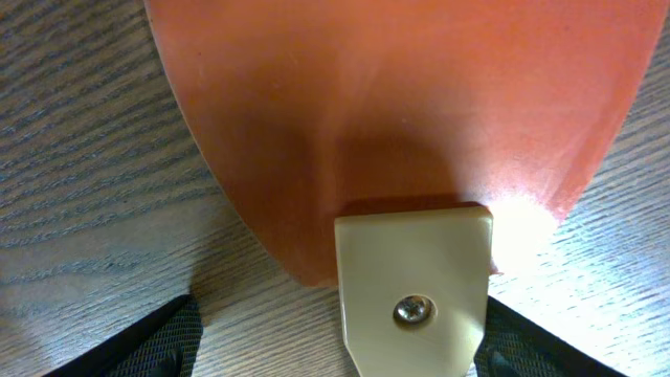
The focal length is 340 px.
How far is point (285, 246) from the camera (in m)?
0.09
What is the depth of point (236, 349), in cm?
9.9
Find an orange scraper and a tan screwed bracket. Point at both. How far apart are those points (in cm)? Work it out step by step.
Orange scraper: at (405, 122), depth: about 7.7 cm
Tan screwed bracket: at (410, 252), depth: about 7.4 cm
Offset in the image plane: about 2.9 cm
Depth offset = 7.7 - 7.4 = 0.3 cm
Straight-line distance = sqrt(offset in the image plane^2 + depth offset^2) = sqrt(2.9^2 + 0.3^2) = 2.9 cm
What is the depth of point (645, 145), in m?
0.08
